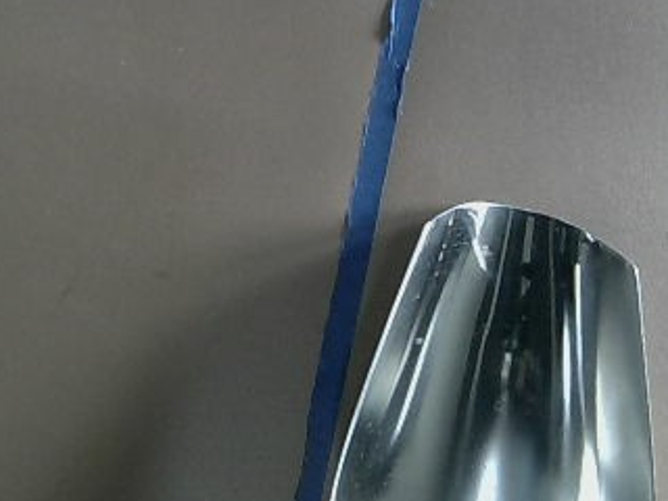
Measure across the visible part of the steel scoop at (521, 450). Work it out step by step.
True span ≈ 9.9 cm
Endpoints: (341, 450), (652, 450)
Span in the image = 652 - 341 = 311 px
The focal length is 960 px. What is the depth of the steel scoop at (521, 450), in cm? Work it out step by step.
Distance = focal length × true span / span in the image = 960 × 9.9 / 311 = 30.6 cm
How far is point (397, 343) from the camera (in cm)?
30.5
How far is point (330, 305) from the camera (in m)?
0.32
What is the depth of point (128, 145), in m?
0.32
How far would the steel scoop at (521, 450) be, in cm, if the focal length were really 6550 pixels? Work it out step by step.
Distance = focal length × true span / span in the image = 6550 × 9.9 / 311 = 208.5 cm
